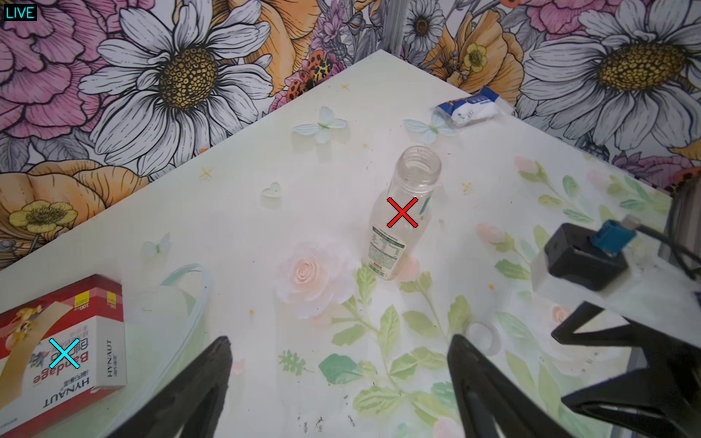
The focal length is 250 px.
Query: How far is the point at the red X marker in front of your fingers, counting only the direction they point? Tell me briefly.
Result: 0.158 metres forward.
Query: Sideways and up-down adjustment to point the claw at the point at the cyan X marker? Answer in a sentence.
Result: Slide 0.309 metres left and 0.167 metres down.
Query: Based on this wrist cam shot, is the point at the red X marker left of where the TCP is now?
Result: no
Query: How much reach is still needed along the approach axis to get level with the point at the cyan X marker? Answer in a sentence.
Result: The point at the cyan X marker is 0.115 metres ahead.
